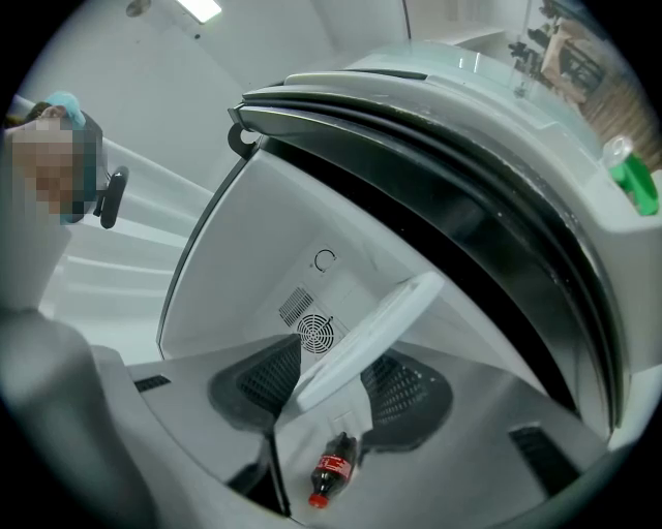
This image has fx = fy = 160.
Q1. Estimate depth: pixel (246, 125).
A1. 10.9 centimeters

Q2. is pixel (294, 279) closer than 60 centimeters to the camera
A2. yep

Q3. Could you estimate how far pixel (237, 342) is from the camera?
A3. 32.4 centimeters

